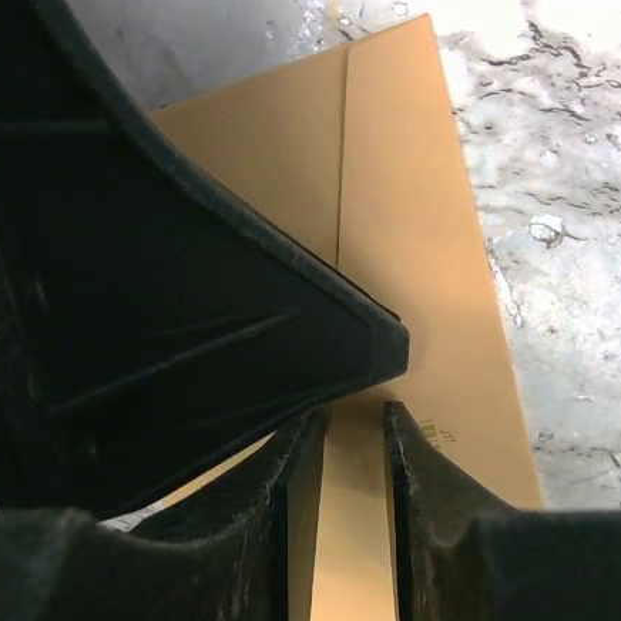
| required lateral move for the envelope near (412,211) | right |
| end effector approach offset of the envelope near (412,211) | 3 cm |
